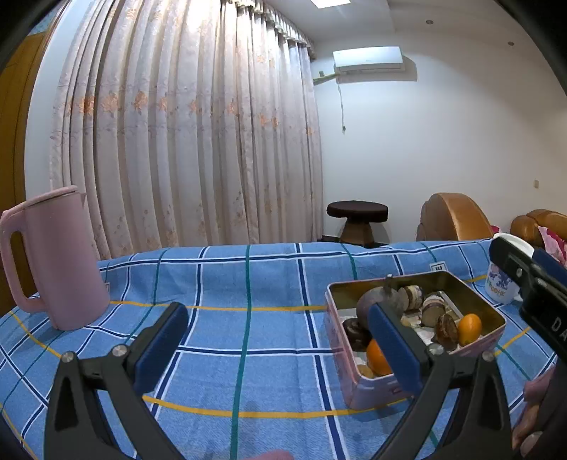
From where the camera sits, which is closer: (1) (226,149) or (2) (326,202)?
(1) (226,149)

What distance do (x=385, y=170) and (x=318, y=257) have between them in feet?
7.471

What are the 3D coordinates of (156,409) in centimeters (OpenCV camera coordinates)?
(-11.0, 15.4, 13.0)

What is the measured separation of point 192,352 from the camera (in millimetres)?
213

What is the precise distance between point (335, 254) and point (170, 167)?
41.32 inches

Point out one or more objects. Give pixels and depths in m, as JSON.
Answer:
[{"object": "blue cloth", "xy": [248, 336], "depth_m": 0.241}]

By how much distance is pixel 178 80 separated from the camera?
88.1 centimetres

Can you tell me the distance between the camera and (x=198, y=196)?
3.732 ft

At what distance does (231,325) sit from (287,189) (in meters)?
1.810

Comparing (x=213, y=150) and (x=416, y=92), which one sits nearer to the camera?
(x=213, y=150)

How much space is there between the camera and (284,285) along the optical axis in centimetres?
30.4

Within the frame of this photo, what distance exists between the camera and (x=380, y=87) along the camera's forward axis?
1.779 metres

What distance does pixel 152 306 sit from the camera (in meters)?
0.289

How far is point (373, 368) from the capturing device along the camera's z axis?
163mm

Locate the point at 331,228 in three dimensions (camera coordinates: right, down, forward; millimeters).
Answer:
(665, -167, 2594)

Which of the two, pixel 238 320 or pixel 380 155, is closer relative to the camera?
pixel 238 320

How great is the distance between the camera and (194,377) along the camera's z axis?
0.584 feet

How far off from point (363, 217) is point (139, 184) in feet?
5.756
